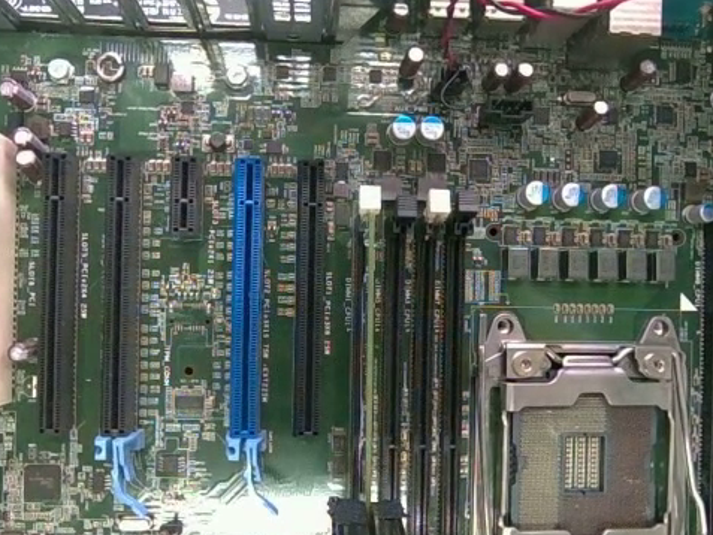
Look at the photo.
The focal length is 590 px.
In camera coordinates, the point at (508, 169) has a depth of 20.8 cm.
Measured from the camera, the point at (389, 368) is 19.8 cm away.
A straight line from the point at (344, 453) to the point at (192, 5) would be 15.1 cm long.
